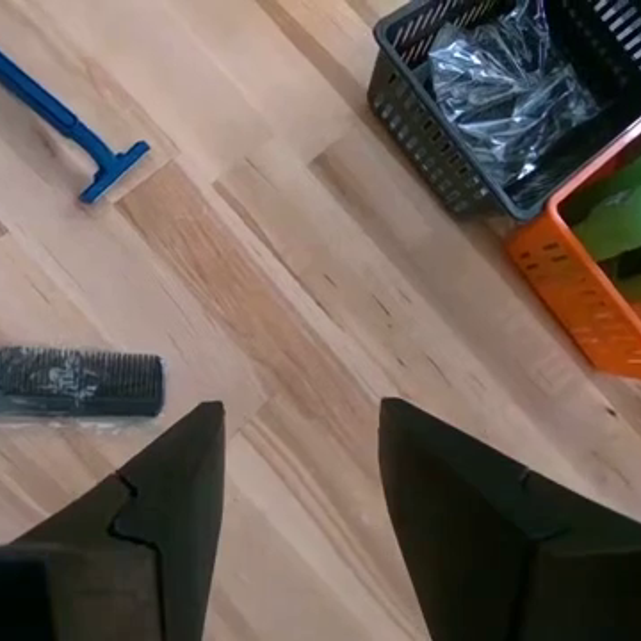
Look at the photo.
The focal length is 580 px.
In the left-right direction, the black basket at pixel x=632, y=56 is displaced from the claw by 0.197 metres right.
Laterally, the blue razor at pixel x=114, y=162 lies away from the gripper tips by 0.076 metres left.
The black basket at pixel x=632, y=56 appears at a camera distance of 0.313 metres.
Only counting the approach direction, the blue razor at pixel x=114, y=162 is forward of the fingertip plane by 0.180 metres.
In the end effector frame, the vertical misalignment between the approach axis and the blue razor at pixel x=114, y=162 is 0.030 metres up.
